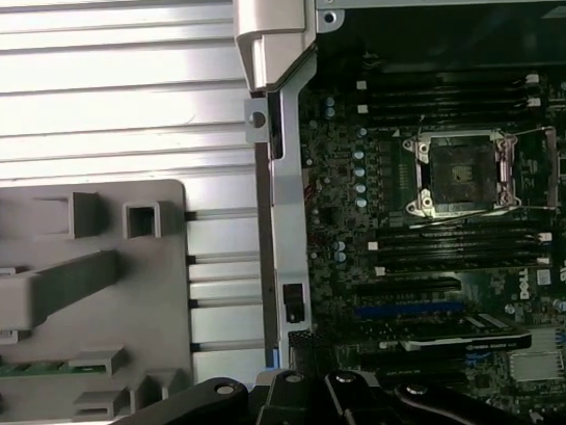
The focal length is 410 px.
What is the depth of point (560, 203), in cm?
36.1
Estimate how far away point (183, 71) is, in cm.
38.0
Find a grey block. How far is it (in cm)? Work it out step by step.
Location: (83, 217)
Endpoints: (68, 194), (69, 239)
Span in pixels = sqrt((69 - 68)^2 + (239 - 194)^2) = 45 px
Real span: about 3.6 cm
Distance from the camera = focal length * real span / span in pixels = 410 * 3.6 / 45 = 32.8 cm
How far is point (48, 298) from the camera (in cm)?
25.0
